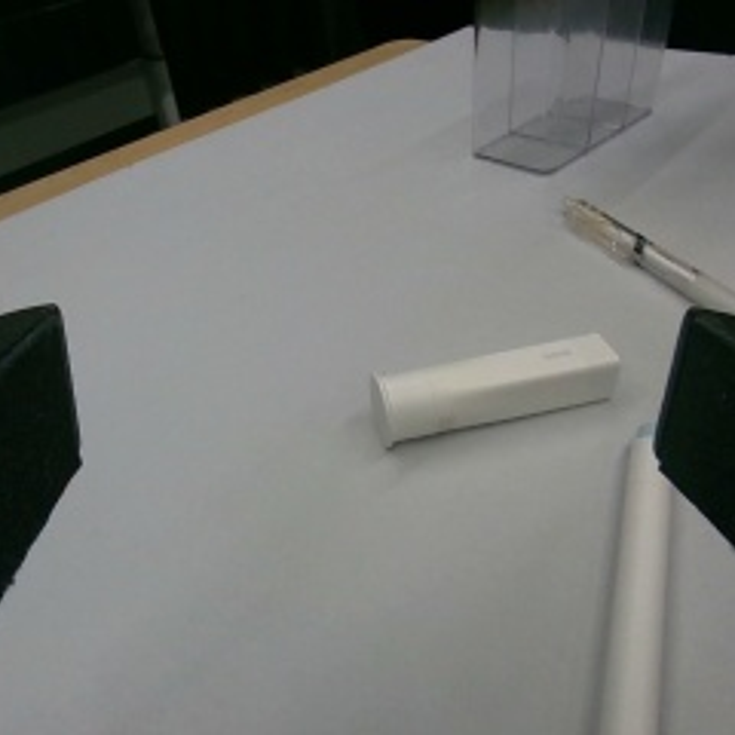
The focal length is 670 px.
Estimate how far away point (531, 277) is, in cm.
32.4
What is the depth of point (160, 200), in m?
0.444
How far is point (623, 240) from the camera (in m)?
0.321
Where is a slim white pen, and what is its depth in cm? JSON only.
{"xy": [635, 629], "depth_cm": 17.4}
